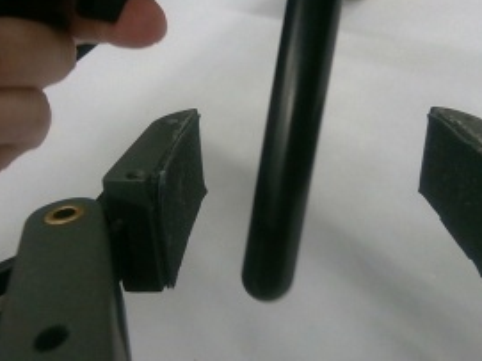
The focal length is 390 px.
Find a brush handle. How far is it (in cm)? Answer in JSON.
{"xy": [292, 128], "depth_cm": 7.8}
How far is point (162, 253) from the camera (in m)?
0.075
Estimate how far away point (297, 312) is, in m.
0.155
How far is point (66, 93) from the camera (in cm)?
38.3
